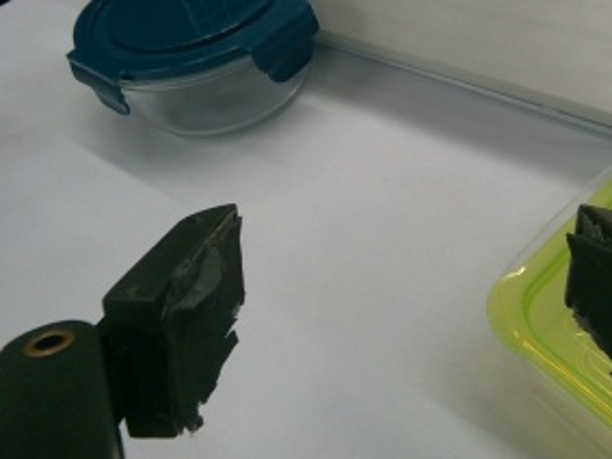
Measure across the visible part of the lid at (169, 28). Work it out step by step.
Real span ~ 13.8 cm
Edges: (75, 48), (308, 0)
Span in the image = sqrt((308 - 75)**2 + (48 - 0)**2) = 238 px
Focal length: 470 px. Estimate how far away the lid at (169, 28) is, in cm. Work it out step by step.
Distance from the camera = focal length * real span / span in the image = 470 * 13.8 / 238 = 27.3 cm
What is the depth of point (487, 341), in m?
0.204
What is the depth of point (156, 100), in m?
0.290
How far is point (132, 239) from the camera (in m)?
0.264
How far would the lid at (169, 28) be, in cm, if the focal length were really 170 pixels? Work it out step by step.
Distance from the camera = focal length * real span / span in the image = 170 * 13.8 / 238 = 9.9 cm
